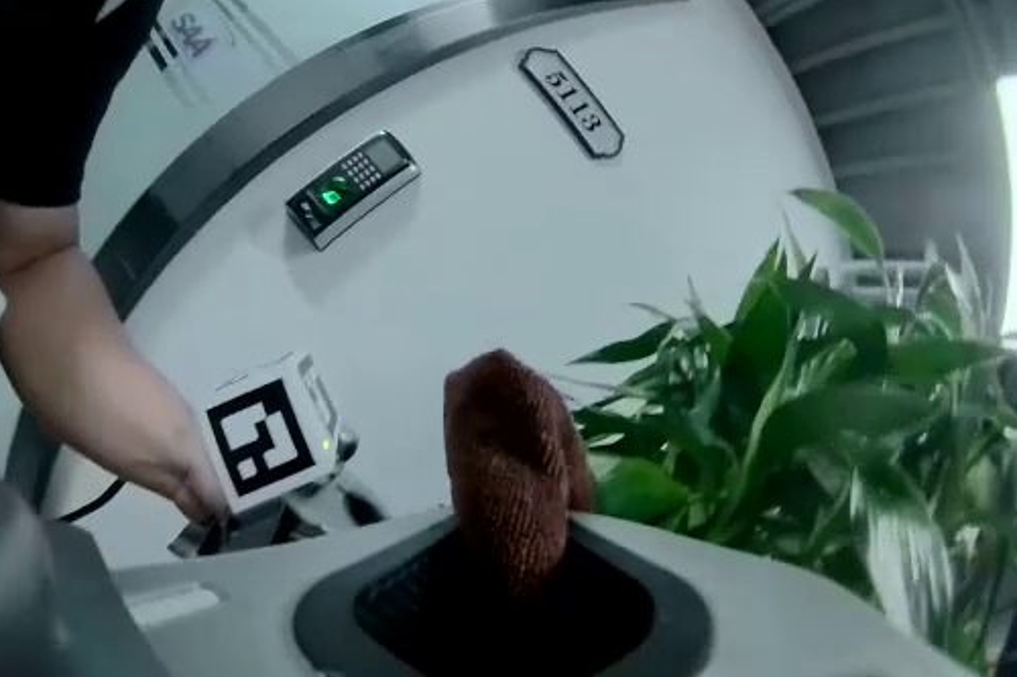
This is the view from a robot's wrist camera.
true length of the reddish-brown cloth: 0.070m.
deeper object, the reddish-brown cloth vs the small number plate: The small number plate.
